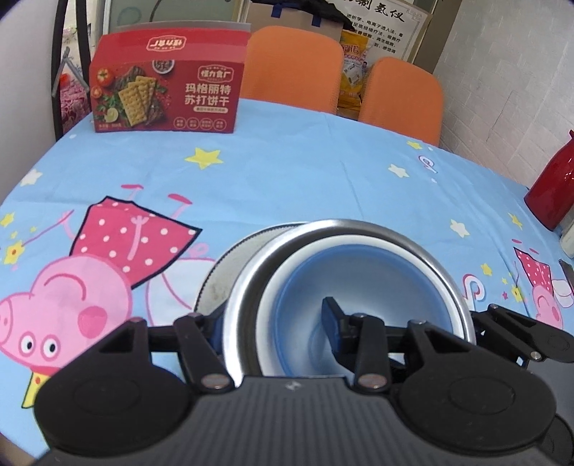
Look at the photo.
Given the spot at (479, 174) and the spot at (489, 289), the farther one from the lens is the spot at (479, 174).
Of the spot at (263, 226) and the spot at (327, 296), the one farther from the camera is the spot at (263, 226).
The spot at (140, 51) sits 0.240 metres from the camera.
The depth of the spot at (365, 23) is 0.958 metres.
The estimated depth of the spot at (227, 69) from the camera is 0.284 metres.
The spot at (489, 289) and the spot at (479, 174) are 0.395 metres apart.
